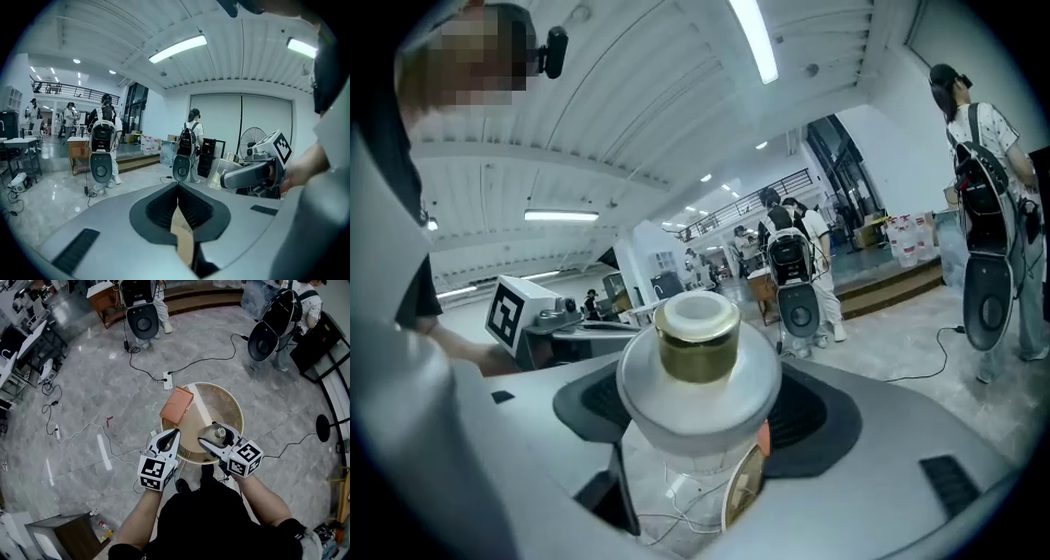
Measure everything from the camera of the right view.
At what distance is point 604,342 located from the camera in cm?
14.4

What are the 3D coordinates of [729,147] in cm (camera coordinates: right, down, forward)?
(47.0, -206.5, 225.5)

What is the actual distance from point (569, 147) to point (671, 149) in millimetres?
1397

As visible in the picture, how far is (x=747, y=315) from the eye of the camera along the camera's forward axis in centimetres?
279.2

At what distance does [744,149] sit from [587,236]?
153.79 inches

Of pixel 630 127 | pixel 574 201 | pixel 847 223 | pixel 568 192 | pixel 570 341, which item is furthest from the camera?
pixel 847 223

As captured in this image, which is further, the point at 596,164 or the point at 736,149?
the point at 736,149

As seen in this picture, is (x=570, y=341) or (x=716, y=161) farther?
(x=716, y=161)

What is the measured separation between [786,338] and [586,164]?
3.236 meters

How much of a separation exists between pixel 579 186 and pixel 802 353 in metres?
3.573

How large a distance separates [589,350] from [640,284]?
392.4cm

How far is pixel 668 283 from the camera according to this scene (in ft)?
12.746

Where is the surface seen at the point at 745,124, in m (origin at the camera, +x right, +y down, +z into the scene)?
(0.685, -2.273, 1.925)

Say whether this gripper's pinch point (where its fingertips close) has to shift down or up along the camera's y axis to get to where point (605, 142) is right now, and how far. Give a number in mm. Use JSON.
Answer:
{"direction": "up", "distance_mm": 1663}

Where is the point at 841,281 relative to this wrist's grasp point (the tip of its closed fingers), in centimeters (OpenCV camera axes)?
(207.0, 4.0, 186.8)

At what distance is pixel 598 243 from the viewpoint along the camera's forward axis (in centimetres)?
445.7

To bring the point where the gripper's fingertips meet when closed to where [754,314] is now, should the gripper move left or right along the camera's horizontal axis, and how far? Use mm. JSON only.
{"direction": "right", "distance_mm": 950}

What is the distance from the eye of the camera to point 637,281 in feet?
12.670

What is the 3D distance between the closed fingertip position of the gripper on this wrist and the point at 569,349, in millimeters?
130

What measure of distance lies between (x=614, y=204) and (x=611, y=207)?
6.7cm

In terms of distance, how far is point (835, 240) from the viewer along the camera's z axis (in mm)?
4924

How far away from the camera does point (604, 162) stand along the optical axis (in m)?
1.826

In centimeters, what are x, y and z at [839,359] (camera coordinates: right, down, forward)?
(115.8, 69.8, 104.3)

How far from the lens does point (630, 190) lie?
2.705 metres

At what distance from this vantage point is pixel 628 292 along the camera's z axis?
4.527 metres

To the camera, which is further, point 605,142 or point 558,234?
point 558,234

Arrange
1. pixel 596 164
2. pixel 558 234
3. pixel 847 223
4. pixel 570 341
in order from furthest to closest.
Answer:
1. pixel 847 223
2. pixel 558 234
3. pixel 596 164
4. pixel 570 341
